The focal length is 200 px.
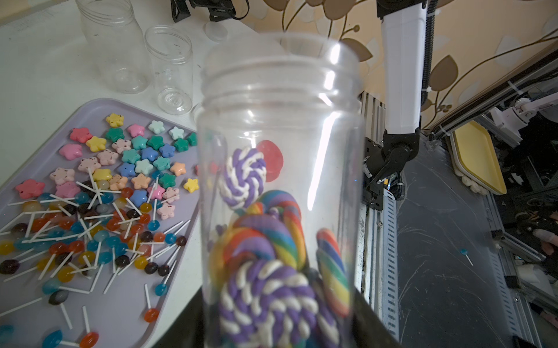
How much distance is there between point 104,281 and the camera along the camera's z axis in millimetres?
240

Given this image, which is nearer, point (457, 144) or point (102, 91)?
point (102, 91)

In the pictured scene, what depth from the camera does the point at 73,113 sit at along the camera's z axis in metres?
0.308

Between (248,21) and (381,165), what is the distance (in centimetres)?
58.3

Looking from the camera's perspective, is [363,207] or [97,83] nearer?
[97,83]

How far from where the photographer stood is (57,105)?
0.996 feet

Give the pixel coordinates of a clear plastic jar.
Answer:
(280, 126)

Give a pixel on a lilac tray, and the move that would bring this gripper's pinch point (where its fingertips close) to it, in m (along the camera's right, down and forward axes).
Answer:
[127,307], offset (-0.185, 0.104, 0.143)

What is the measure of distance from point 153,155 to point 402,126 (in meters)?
0.441

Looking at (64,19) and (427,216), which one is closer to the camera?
(64,19)

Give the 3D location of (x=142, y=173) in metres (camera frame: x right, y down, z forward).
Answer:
(-0.208, 0.000, 0.298)

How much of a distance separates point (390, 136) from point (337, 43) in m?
0.357

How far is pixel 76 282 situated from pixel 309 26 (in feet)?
2.376

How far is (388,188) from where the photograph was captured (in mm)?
505

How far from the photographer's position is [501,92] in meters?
0.529

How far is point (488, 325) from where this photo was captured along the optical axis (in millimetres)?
438

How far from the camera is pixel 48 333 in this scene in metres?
0.208

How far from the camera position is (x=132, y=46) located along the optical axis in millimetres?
302

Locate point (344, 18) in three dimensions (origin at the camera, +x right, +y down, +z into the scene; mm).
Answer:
(184, -407, 547)
